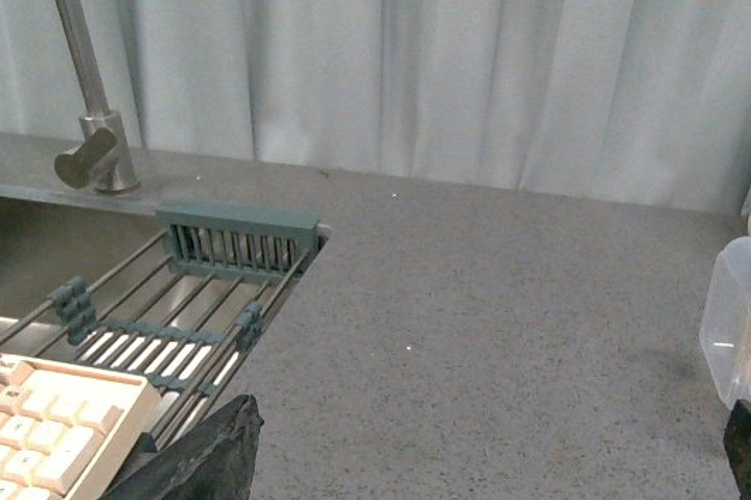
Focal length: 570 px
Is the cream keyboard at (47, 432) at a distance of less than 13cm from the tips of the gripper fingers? Nope.
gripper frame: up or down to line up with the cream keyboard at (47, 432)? Down.
